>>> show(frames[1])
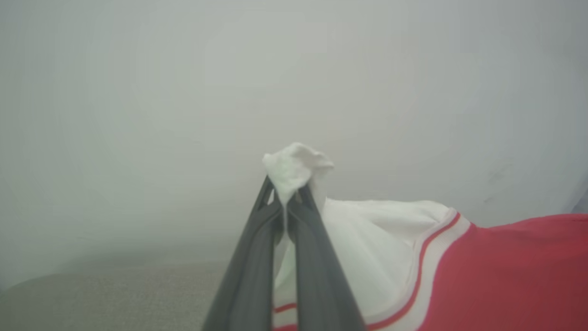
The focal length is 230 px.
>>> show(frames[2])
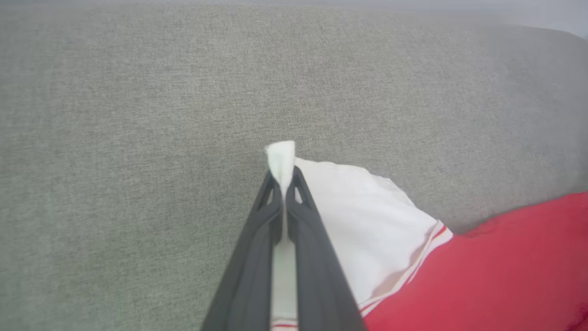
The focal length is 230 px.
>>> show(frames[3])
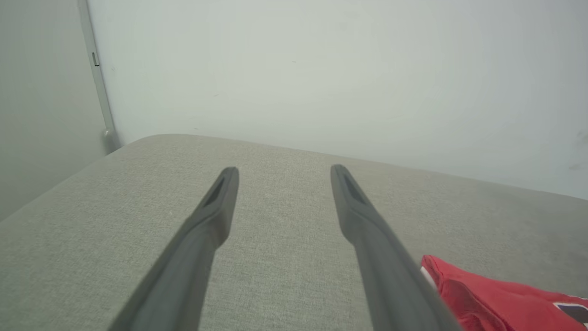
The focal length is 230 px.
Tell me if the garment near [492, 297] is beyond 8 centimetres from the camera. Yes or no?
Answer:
Yes.
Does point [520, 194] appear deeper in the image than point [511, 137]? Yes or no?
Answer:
No.
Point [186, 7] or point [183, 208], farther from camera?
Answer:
Point [186, 7].
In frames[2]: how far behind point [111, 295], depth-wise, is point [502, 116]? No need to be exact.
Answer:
12 centimetres.
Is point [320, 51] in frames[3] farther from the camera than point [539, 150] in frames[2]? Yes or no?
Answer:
Yes.
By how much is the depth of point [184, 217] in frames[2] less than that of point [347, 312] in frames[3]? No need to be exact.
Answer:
5 centimetres.
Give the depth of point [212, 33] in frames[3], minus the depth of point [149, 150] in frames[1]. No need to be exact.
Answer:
10 centimetres.
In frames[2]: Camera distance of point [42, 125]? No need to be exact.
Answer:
15 centimetres.
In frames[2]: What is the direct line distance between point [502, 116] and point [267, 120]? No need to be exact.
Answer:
27 centimetres.
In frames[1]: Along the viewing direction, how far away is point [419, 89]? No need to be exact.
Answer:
50 centimetres.
